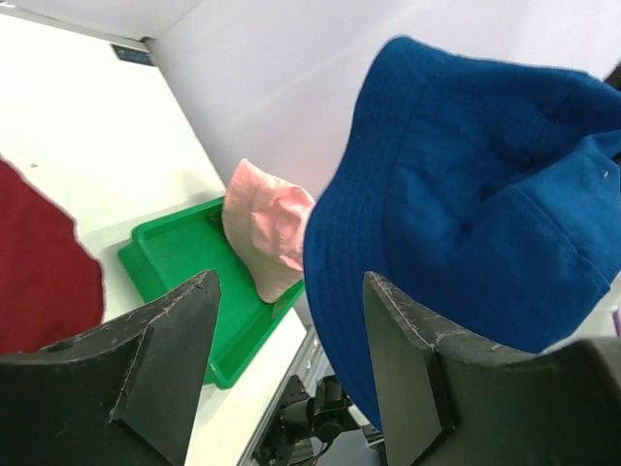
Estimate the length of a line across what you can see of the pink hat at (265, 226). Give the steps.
Actual span ≈ 22.6 cm
Endpoints: (256, 286), (273, 175)
Apparent span = √((273 - 256)² + (286 - 175)²) = 112 px
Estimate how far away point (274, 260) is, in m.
0.710
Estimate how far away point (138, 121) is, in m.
0.668
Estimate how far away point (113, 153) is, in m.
0.584
